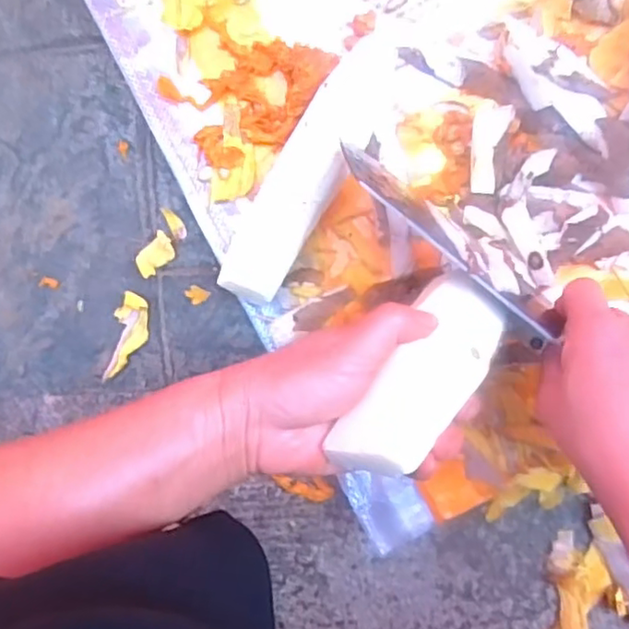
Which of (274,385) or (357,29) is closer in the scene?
(274,385)

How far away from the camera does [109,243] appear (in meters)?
0.459

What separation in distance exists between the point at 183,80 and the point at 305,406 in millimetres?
258

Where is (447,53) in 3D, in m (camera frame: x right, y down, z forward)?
(0.084, -0.165, 0.406)

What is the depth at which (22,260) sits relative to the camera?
470mm

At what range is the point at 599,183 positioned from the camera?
1.283ft

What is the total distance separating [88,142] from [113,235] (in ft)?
0.224

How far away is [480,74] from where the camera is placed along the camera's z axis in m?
0.403

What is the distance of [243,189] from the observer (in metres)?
0.437

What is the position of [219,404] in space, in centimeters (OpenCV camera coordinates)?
(-4.5, 4.3, 30.6)

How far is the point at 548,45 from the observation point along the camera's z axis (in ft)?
1.255

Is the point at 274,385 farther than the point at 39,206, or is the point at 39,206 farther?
the point at 39,206

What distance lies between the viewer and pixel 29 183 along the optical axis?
463 millimetres

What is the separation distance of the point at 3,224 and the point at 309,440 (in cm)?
30.1

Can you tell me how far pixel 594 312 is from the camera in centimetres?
32.2

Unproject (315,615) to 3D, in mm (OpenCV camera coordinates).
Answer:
(1, 215, 456)

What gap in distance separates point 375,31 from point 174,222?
0.602 ft

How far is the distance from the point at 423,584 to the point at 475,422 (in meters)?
0.127

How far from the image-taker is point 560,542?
0.431 m

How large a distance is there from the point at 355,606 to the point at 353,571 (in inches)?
0.99

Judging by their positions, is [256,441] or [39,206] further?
[39,206]

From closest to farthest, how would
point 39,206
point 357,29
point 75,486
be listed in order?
point 75,486 < point 357,29 < point 39,206

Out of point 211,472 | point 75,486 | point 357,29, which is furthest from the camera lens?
point 357,29
